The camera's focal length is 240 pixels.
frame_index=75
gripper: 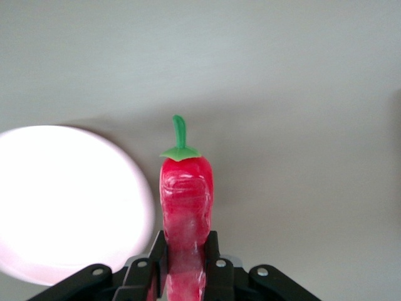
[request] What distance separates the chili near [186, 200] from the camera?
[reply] around 13.0 cm
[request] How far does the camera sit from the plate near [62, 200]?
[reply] around 28.7 cm
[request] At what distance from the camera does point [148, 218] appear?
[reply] around 28.5 cm
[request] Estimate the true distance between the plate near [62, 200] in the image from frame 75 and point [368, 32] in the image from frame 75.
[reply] around 40.6 cm
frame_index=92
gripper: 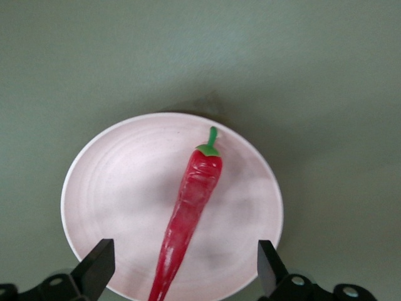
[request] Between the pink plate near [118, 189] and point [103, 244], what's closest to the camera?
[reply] point [103, 244]
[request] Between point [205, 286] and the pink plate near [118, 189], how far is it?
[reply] around 13.1 cm
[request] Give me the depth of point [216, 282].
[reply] around 24.3 cm
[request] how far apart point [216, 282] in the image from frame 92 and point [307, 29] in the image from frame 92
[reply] around 24.4 cm
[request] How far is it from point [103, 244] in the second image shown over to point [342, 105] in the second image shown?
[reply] around 21.4 cm
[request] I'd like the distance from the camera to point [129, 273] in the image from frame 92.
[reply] around 24.1 cm
